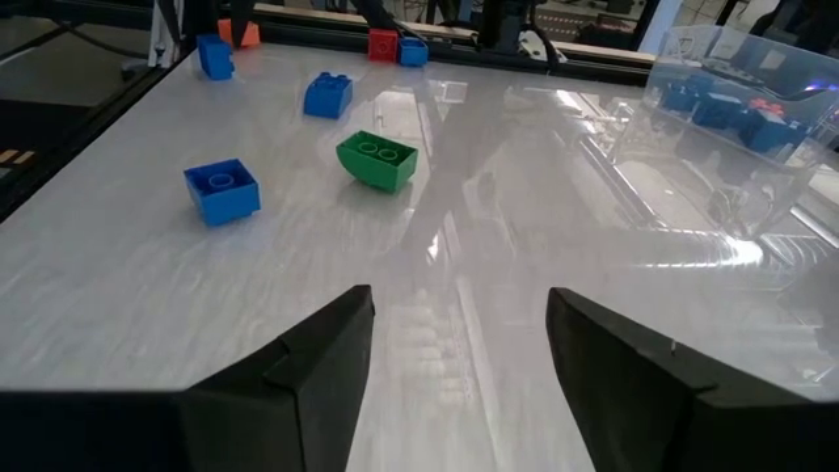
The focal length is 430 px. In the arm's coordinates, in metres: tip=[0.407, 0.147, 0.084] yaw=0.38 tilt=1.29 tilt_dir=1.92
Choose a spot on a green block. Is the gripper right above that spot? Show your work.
Green block: pixel (378, 159)
Spot straight below the gripper: (422, 463)
Offset right in the picture ≈ -0.032 m
Offset up in the picture ≈ 0.185 m
Picture right, in the arm's axes = (cos(yaw), sin(yaw)) = (cos(0.38), sin(0.38)) = (0.929, 0.371)
Picture up, in the arm's axes = (-sin(yaw), cos(yaw)) = (-0.371, 0.929)
Move = offset right * picture right + offset up * picture up = -0.032 * (0.929, 0.371) + 0.185 * (-0.371, 0.929) = (-0.098, 0.160) m
Goal = tip + move = (0.407, 0.147) + (-0.098, 0.160) = (0.309, 0.307) m
Distance to move = sqrt((-0.098)^2 + 0.160^2) = 0.188 m
Lined up (within 0.02 m)? 0.188 >= 0.02, so no
